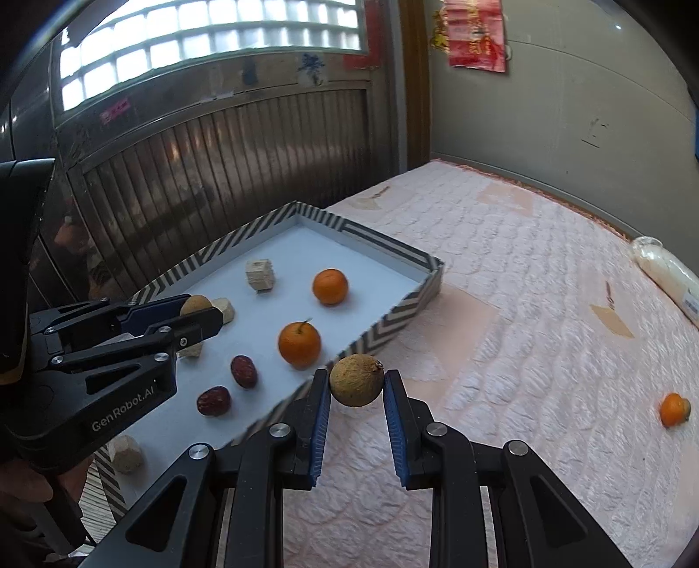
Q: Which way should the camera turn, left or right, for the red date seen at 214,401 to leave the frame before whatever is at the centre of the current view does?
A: right
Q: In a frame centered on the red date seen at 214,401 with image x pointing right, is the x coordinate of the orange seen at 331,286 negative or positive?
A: positive
